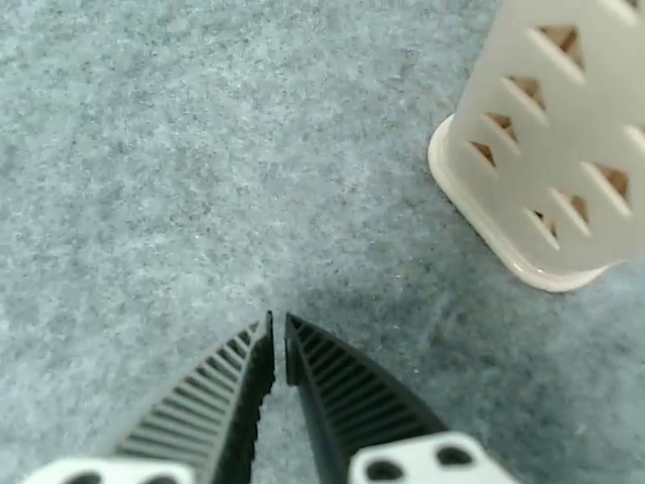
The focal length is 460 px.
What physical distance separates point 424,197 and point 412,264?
1.08 inches

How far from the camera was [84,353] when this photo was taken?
16.4 cm

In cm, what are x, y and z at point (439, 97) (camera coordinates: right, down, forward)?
(5.3, -5.7, 19.0)

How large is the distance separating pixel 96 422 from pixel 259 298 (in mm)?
70

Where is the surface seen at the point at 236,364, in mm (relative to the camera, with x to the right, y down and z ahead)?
(-17, 29, 103)

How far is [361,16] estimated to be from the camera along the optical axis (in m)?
0.198

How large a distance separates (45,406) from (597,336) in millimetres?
197

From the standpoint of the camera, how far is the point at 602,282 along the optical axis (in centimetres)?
16.9

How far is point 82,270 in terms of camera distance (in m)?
0.170

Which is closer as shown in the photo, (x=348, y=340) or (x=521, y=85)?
(x=521, y=85)

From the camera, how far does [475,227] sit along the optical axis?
6.84 inches

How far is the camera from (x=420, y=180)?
7.12 inches

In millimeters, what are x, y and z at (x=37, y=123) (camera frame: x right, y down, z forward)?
(-109, -45, 184)

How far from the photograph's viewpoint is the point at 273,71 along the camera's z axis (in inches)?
7.57

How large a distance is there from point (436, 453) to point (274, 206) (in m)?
0.119

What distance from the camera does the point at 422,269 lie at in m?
0.172

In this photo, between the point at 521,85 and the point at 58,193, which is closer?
the point at 521,85

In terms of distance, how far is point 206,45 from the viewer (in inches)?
7.66

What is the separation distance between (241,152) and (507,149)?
9.8 centimetres
